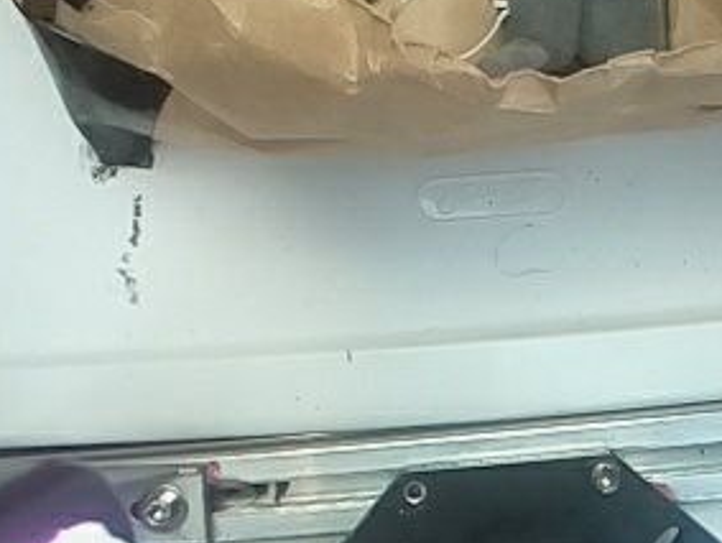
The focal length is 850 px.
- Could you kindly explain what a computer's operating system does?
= An operating system manages a computer's hardware and lets other programs run on it.
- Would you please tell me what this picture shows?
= The picture shows crumpled brown paper with some dark grey items in it on a white surface with small dark marks, and a metal rail and black plate with screws in the foreground.
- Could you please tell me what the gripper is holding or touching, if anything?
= The gripper does not appear to be holding anything in this view.
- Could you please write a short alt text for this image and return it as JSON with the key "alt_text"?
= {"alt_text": "Crumpled brown paper on a smooth white surface, with metal and black hardware along the bottom edge"}
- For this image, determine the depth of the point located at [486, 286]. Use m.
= 0.28
